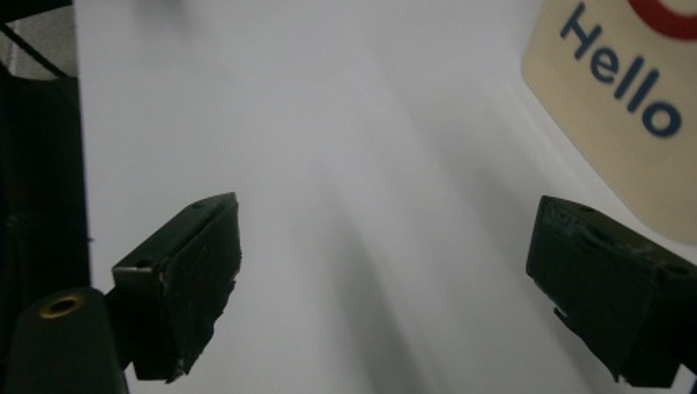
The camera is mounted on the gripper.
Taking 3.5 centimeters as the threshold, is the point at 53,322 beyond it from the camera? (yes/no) Yes
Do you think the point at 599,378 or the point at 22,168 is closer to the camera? point at 599,378
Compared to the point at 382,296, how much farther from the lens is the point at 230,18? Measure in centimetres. 10.3
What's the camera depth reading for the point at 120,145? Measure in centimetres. 22.5
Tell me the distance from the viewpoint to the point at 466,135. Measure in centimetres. 20.2
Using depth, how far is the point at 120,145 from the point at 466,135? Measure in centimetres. 21.2
